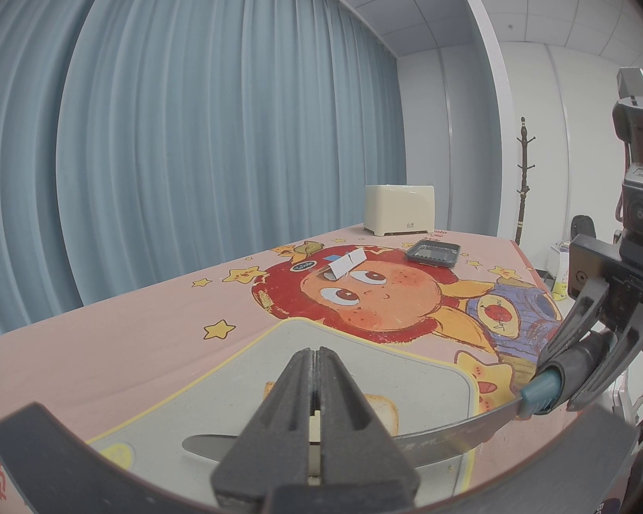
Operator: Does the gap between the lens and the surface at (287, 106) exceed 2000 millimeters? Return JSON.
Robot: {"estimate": false}
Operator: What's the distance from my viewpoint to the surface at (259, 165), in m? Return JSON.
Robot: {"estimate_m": 0.980}
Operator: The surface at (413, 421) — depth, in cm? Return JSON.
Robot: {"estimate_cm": 10.6}
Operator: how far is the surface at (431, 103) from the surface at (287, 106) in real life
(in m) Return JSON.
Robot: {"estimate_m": 2.246}
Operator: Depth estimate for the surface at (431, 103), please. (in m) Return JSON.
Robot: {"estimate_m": 2.054}
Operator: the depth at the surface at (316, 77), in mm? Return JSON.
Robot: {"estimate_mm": 1101}
